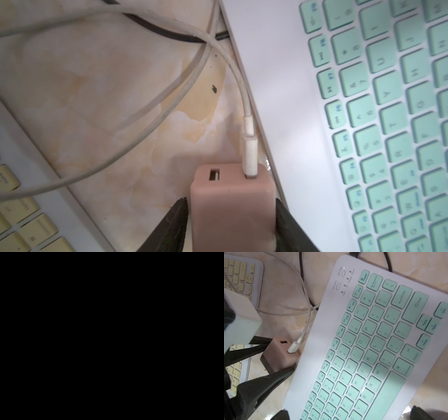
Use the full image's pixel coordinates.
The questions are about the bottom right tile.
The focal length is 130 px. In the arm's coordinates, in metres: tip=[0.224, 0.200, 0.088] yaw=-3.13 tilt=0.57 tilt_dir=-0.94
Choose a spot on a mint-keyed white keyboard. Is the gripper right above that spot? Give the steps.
Mint-keyed white keyboard: at (378, 352)
Spot straight below the gripper: (368, 387)
Gap right in the picture ≈ 0.010 m
Gap up in the picture ≈ 0.041 m
Picture right, in the arm's axes = (cos(yaw), sin(yaw)) = (cos(-3.13), sin(-3.13)) = (-1.000, -0.012)
Picture up, in the arm's axes = (-sin(yaw), cos(yaw)) = (0.012, -1.000)
Move = gap right × picture right + gap up × picture up = 0.010 × (-1.000, -0.012) + 0.041 × (0.012, -1.000) = (-0.010, -0.041) m
Goal = tip + move = (0.224, 0.200) + (-0.010, -0.041) = (0.214, 0.159) m
Distance to move = √((-0.010)² + (-0.041)²) = 0.042 m
Lined up (within 0.02 m)? 0.042 ≥ 0.02, so no
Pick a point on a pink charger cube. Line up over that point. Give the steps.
Pink charger cube: at (281, 355)
Spot straight below the gripper: (368, 387)
Gap right in the picture ≈ -0.122 m
Gap up in the picture ≈ 0.034 m
Picture right, in the arm's axes = (cos(yaw), sin(yaw)) = (cos(-3.13), sin(-3.13)) = (-1.000, -0.012)
Picture up, in the arm's axes = (-sin(yaw), cos(yaw)) = (0.012, -1.000)
Move = gap right × picture right + gap up × picture up = -0.122 × (-1.000, -0.012) + 0.034 × (0.012, -1.000) = (0.122, -0.033) m
Goal = tip + move = (0.224, 0.200) + (0.122, -0.033) = (0.346, 0.167) m
Distance to move = √(0.122² + (-0.033)²) = 0.126 m
Lined up to begin with (within 0.02 m)? 0.126 ≥ 0.02, so no
